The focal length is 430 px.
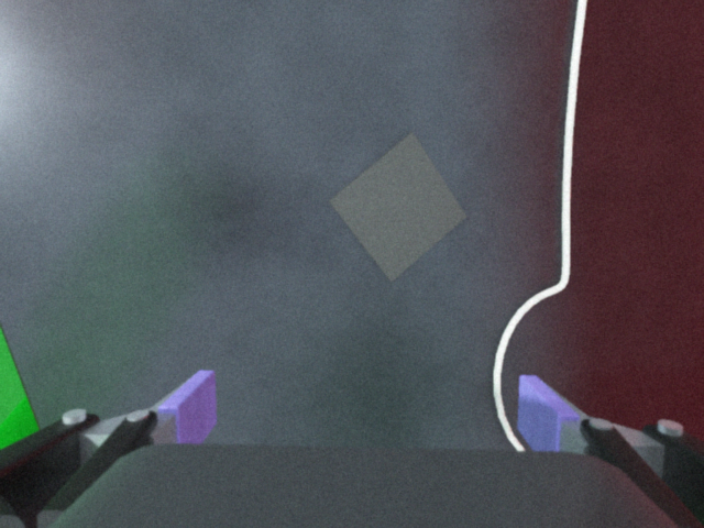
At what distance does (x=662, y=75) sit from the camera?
0.32 m

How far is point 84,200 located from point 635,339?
0.42m

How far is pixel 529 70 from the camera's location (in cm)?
28.6

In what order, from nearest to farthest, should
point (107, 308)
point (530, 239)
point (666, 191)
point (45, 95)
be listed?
point (45, 95)
point (107, 308)
point (530, 239)
point (666, 191)

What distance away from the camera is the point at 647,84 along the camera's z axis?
1.038 ft

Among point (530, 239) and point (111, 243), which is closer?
point (111, 243)

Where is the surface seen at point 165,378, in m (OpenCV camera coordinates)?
(-0.113, 0.070, 0.259)

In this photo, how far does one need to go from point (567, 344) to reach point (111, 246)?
33.6 cm

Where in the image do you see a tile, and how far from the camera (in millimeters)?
[398,207], 276 millimeters

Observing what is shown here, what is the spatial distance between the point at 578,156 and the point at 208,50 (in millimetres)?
259

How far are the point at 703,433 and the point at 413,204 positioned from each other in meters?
0.40

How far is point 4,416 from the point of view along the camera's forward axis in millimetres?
804

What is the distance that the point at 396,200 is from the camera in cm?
27.5

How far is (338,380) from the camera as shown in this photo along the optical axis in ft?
0.96

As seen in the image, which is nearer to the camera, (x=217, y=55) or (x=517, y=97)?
(x=217, y=55)

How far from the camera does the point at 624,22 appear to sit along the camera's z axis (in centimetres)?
30.0

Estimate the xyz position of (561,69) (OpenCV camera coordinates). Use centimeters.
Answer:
(14.4, -13.4, 29.3)

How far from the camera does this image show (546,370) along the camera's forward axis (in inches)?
13.65
